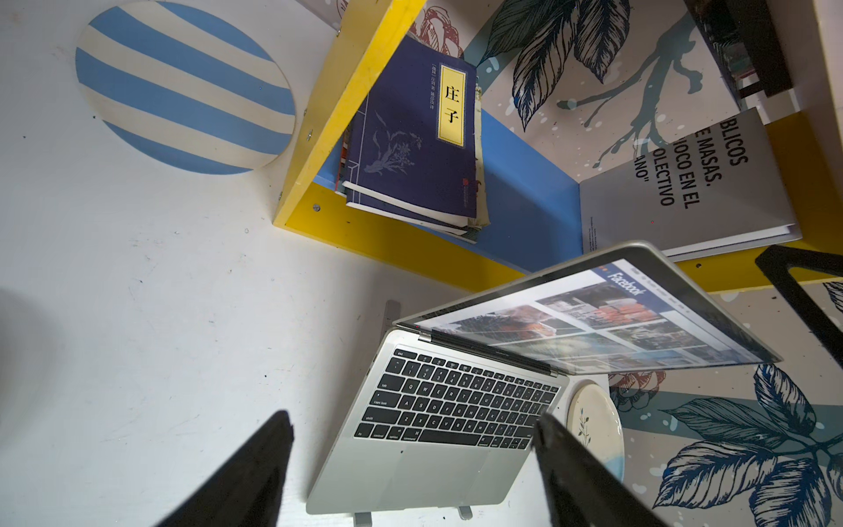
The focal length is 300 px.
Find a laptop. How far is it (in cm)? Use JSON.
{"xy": [472, 366], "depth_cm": 33.7}
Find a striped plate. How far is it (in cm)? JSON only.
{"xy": [189, 90], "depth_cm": 34.2}
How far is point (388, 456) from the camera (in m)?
0.329
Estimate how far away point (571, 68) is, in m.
0.557
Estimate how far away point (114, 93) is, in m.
0.300
